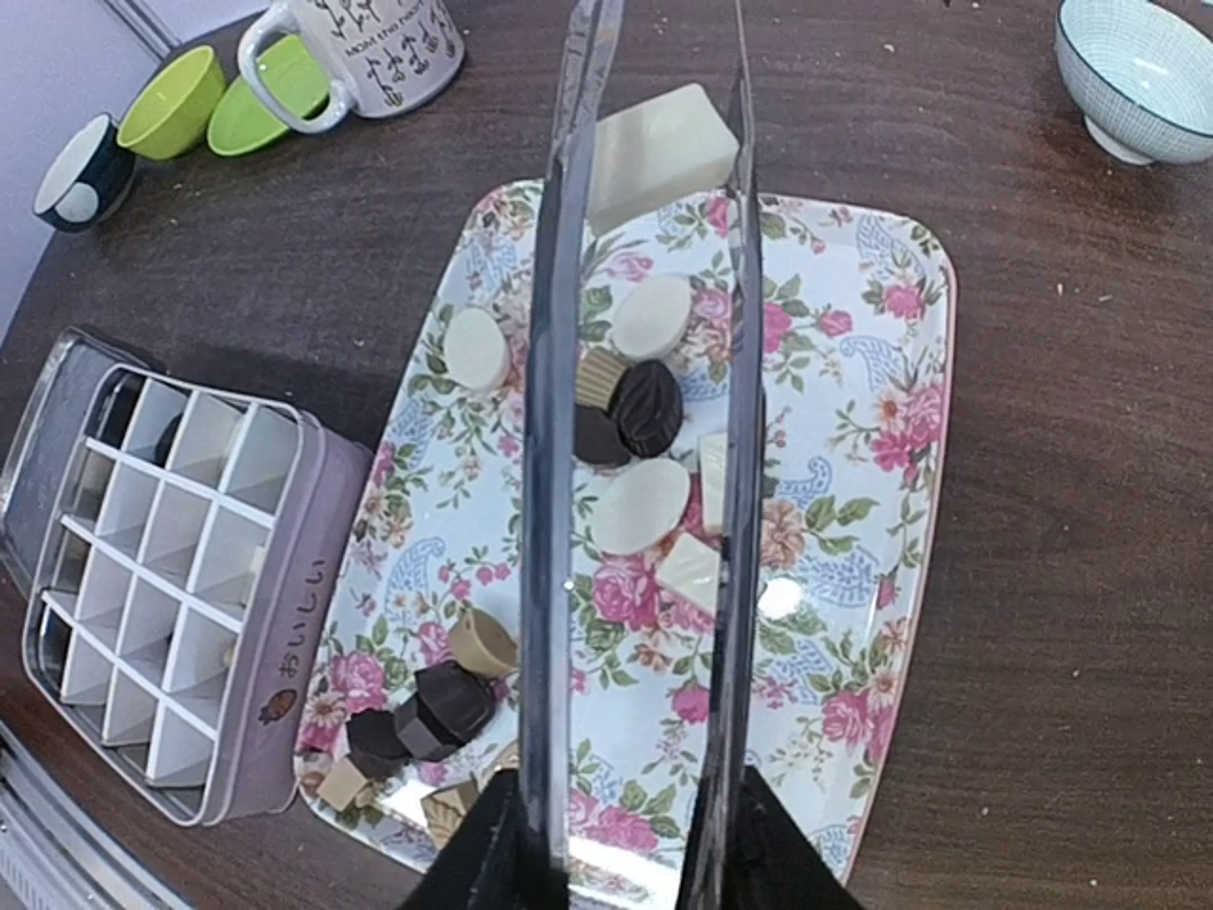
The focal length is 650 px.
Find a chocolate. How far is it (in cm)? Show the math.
Pixel: (647, 406)
Edges: (630, 369), (667, 448)
Apparent size = sqrt((667 - 630)**2 + (448 - 369)**2) = 87 px
Real size ~ 3.3 cm
Distance = focal length * real size / apparent size = 650 * 3.3 / 87 = 24.7 cm
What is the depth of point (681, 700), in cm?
21.2
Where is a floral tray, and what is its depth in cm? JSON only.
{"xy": [861, 285], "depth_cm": 24.6}
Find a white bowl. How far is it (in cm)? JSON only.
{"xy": [1109, 46], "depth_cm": 22.4}
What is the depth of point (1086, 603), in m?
0.19
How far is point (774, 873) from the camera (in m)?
0.06
